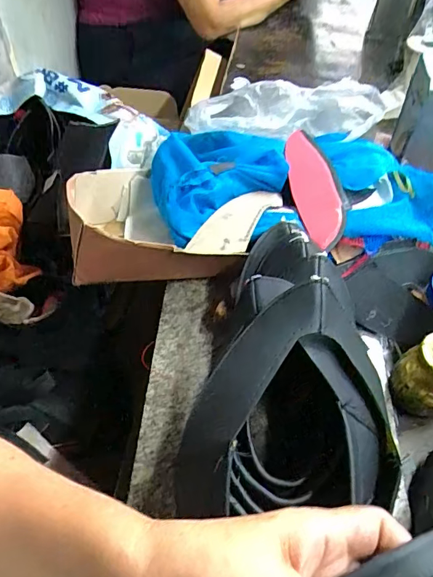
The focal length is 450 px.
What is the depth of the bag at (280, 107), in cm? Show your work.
Opposite edges: (187, 111), (400, 110)
Physical size ≈ 30.1 cm
Apparent size = sqrt((400 - 187)^2 + (111 - 110)^2) = 213 px
Distance = focal length * physical size / apparent size = 450 * 30.1 / 213 = 63.6 cm
